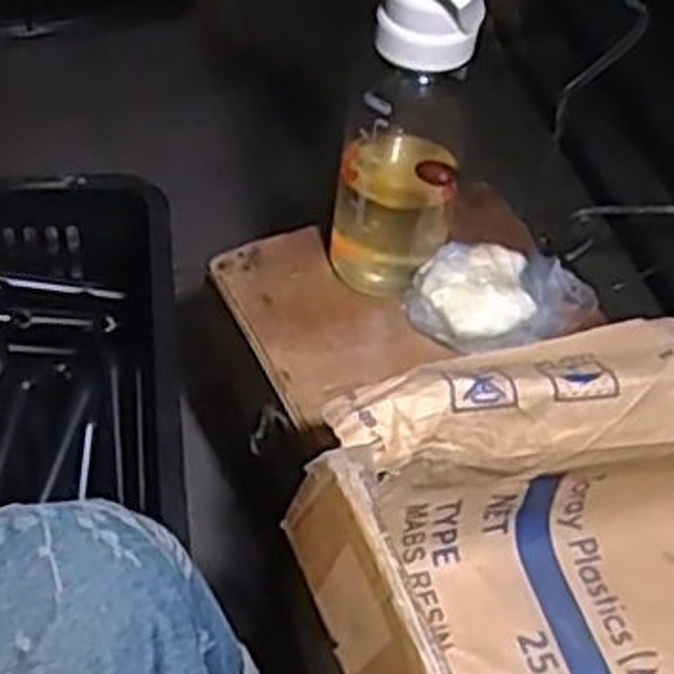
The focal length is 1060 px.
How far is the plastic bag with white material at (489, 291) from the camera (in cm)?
82.0
